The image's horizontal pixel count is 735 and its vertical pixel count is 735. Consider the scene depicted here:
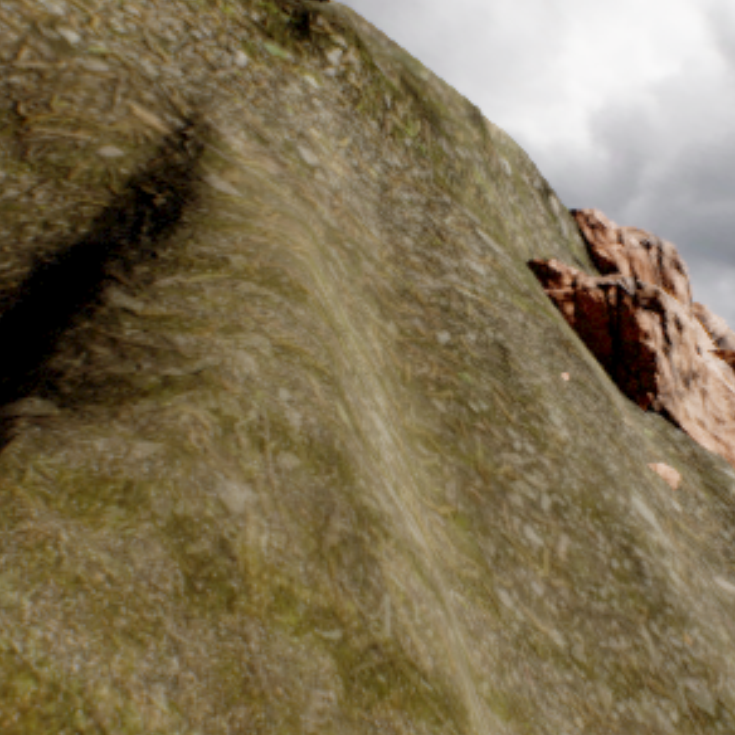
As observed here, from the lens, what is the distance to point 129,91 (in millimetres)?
33146

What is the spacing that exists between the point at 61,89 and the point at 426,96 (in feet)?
98.5

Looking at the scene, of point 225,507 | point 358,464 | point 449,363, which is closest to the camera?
point 225,507

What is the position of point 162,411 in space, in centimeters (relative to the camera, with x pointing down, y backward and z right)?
(80, -1561, -354)

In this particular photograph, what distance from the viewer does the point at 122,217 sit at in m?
24.6

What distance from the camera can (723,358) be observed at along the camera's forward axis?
50.9 meters

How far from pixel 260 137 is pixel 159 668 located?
28126mm

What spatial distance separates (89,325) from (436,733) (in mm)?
10768

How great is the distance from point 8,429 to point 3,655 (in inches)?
177

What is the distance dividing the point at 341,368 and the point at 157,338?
16.2 ft

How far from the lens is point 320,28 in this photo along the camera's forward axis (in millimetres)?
49724

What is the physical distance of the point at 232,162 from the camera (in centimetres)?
3131

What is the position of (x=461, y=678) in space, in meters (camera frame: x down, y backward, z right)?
(6.22, -16.08, 1.98)

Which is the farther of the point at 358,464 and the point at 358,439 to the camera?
the point at 358,439

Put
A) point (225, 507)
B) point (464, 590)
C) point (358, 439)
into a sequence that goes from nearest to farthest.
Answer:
point (225, 507), point (358, 439), point (464, 590)

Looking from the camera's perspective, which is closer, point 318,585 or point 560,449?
point 318,585

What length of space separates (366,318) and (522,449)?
744 centimetres

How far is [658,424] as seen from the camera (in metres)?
41.7

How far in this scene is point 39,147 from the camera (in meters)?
27.8

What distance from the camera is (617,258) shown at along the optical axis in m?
66.0

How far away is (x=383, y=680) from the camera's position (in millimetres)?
14485

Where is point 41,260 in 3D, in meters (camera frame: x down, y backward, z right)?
(-2.70, -22.23, -7.91)

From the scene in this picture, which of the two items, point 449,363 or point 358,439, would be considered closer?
point 358,439
